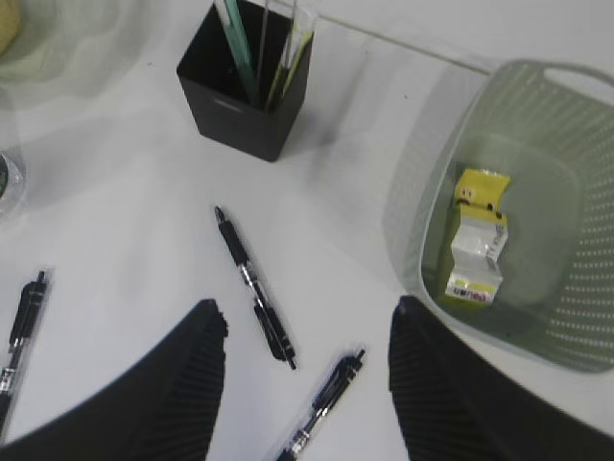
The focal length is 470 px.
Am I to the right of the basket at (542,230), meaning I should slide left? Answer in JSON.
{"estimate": false}
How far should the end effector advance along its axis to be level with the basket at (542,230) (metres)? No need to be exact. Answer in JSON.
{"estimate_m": 0.26}
